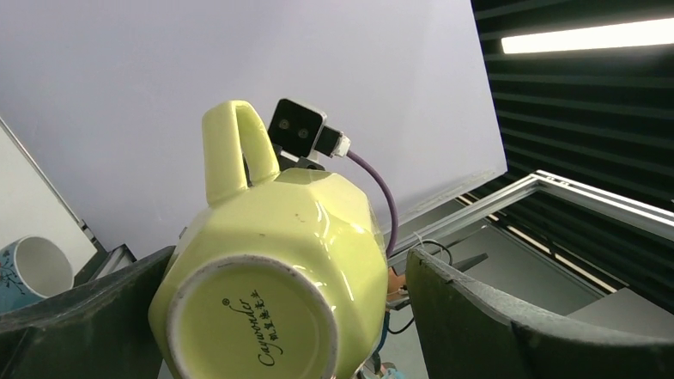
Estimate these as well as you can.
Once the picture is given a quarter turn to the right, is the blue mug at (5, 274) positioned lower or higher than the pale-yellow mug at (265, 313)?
higher
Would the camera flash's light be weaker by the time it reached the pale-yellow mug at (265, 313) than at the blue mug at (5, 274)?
no
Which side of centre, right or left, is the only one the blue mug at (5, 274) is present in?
left
